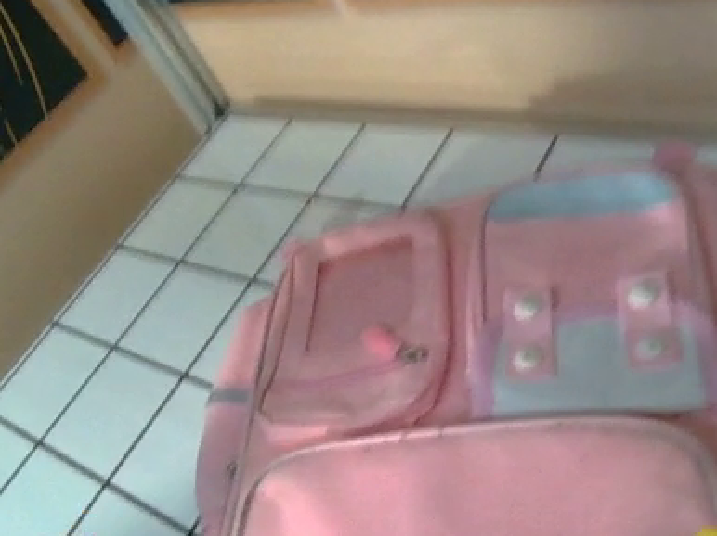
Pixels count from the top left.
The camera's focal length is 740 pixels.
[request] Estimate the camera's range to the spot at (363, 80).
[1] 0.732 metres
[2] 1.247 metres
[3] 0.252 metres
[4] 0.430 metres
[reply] [1]
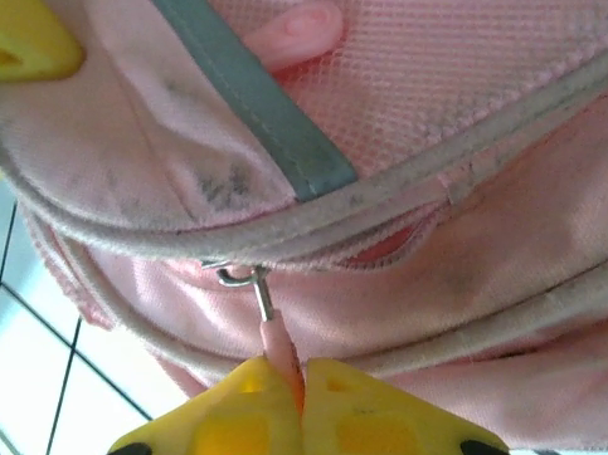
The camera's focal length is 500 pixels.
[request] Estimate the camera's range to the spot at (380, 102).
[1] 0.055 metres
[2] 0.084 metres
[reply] [2]
